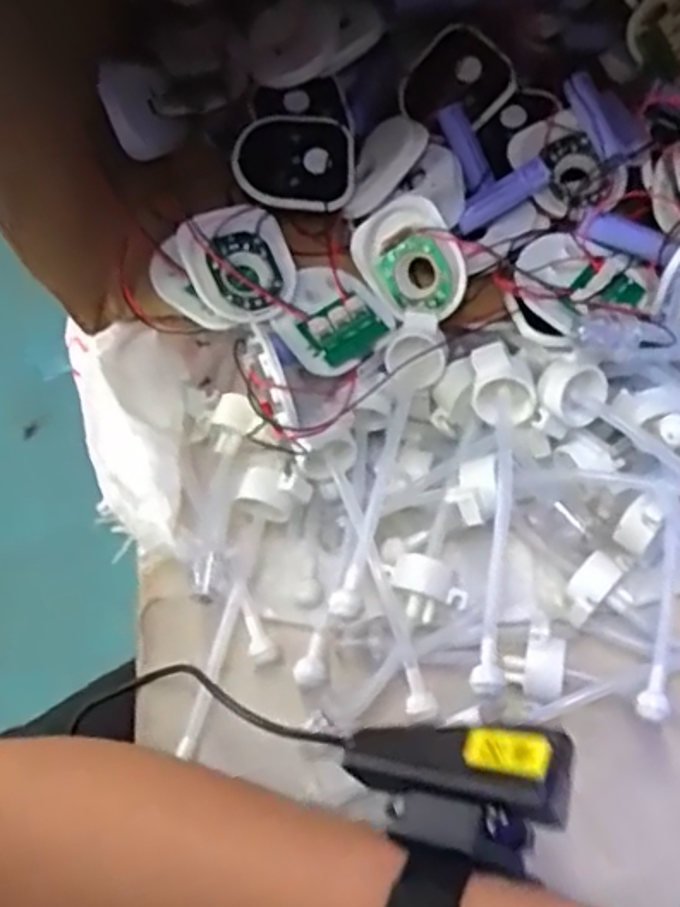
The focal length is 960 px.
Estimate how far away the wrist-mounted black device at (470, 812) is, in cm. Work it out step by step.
Opposite edges: (341, 766), (572, 778)
Physical span ≈ 7.2 cm
Apparent span = √((572 - 341)² + (778 - 766)²) = 231 px
Depth = focal length × physical span / apparent span = 960 × 7.2 / 231 = 29.9 cm
